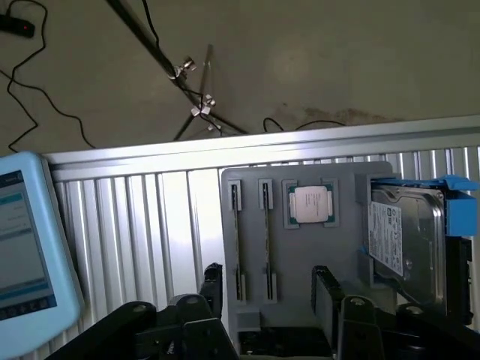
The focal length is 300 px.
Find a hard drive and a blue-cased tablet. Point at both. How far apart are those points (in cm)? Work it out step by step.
Hard drive: at (406, 215), depth ≈ 25.0 cm
Blue-cased tablet: at (40, 296), depth ≈ 33.3 cm
Gap in the image plane ≈ 38.3 cm
Depth gap = 33.3 - 25.0 = 8.3 cm
Total distance = √(gap in the image plane² + depth gap²) = √(38.3² + 8.3²) = 39.2 cm
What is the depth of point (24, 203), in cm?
33.2
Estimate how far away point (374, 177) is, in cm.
31.7
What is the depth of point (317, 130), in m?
0.360
